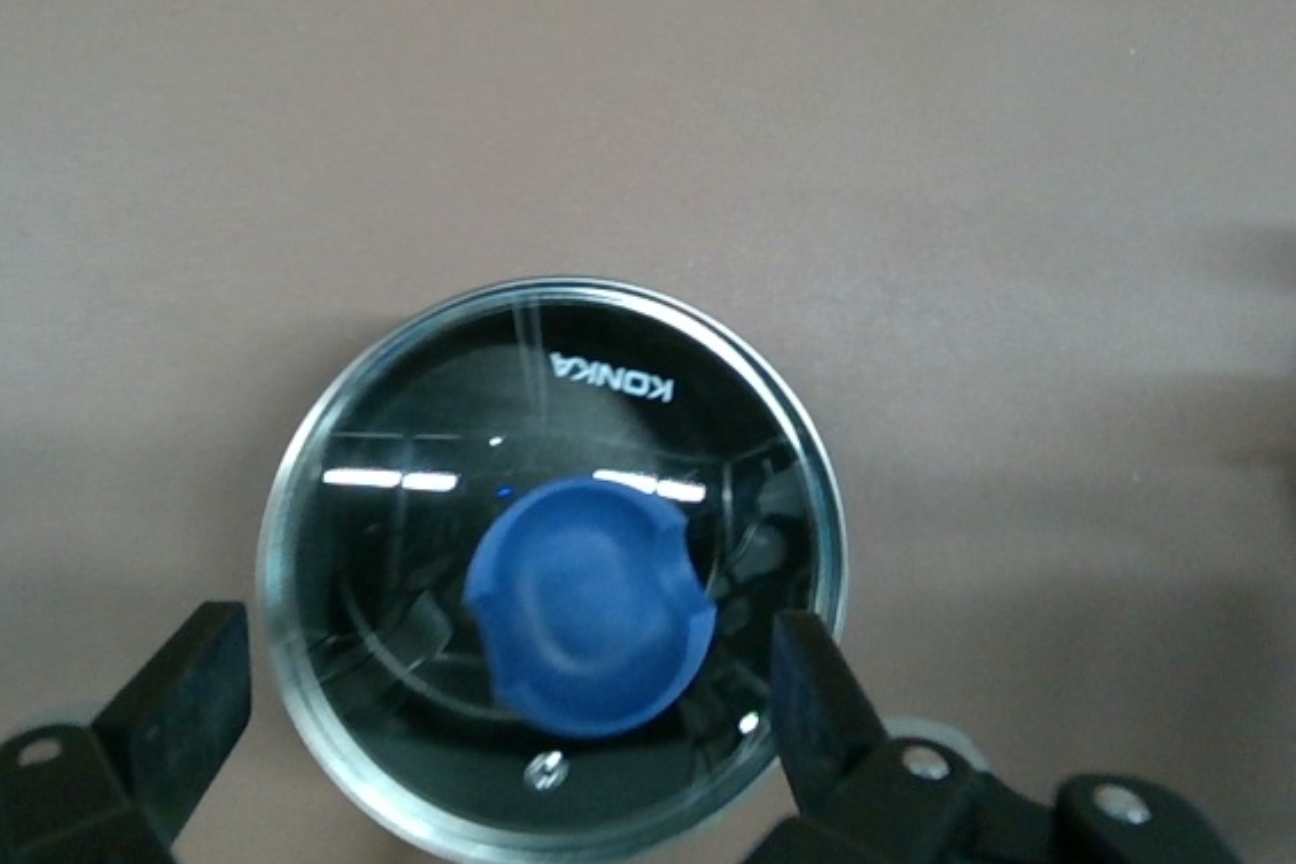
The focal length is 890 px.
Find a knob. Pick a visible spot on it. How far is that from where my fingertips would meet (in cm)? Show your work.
Where the fingertips would meet: at (511, 661), depth ≈ 16.4 cm
Knob: at (587, 603), depth ≈ 21.4 cm
Forward = object depth − fingertip depth = 21.4 − 16.4 = 5.0 cm
Right of the fingertips ≈ 1.5 cm
Down from the fingertips ≈ 0.5 cm
Straight-line distance = √(forward² + right² + down²) = √(5.0² + 1.5² + 0.5²) = 5.2 cm
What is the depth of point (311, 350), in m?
0.336
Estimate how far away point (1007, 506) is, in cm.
36.9
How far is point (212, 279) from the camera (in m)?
0.334
